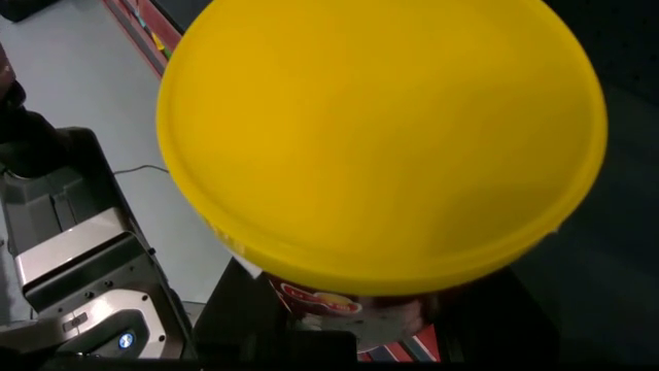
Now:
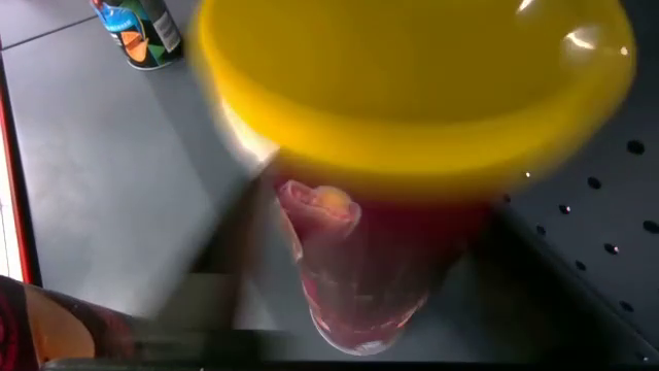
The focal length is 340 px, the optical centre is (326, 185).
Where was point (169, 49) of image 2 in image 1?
out of view
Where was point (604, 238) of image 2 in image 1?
out of view
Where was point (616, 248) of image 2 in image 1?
out of view
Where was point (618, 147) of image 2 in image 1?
out of view
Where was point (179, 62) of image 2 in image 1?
out of view
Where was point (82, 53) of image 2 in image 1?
out of view
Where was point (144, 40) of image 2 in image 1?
out of view
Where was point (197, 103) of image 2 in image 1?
out of view
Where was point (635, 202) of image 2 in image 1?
out of view
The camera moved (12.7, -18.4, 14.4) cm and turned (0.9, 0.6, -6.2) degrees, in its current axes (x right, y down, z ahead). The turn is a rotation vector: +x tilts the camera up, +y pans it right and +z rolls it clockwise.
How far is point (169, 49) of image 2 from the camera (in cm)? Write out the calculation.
Match in image 1: out of view, so can't triangulate
Depth by eye: about 36.1 cm
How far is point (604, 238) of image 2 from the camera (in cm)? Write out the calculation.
Match in image 1: out of view, so can't triangulate
Depth by eye: about 14.9 cm
